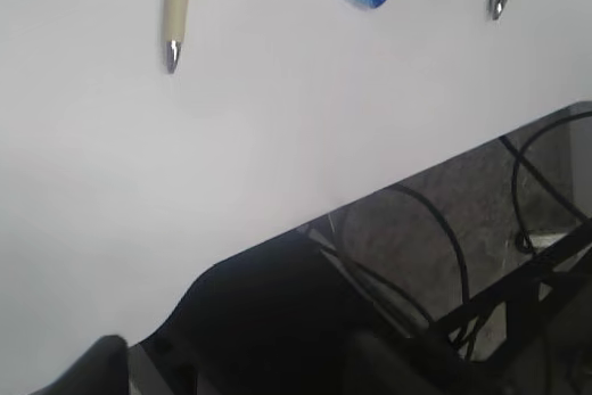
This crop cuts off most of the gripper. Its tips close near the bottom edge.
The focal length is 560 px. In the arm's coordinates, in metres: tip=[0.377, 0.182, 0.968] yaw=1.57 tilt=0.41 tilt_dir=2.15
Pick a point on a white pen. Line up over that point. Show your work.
White pen: at (173, 27)
Spot straight below the gripper: (109, 234)
Offset right in the image ≈ 0.036 m
Offset up in the image ≈ 0.111 m
Image right, in the arm's axes = (cos(yaw), sin(yaw)) = (cos(1.57), sin(1.57)) = (0.001, 1.000)
Image up, in the arm's axes = (-sin(yaw), cos(yaw)) = (-1.000, 0.001)
Move = offset right × image right + offset up × image up = 0.036 × (0.001, 1.000) + 0.111 × (-1.000, 0.001) = (-0.111, 0.036) m
New position = tip + move = (0.377, 0.182) + (-0.111, 0.036) = (0.266, 0.218) m
Length of the move = √((-0.111)² + 0.036²) = 0.117 m
Lined up already (within 0.02 m)? 0.117 ≥ 0.02, so no
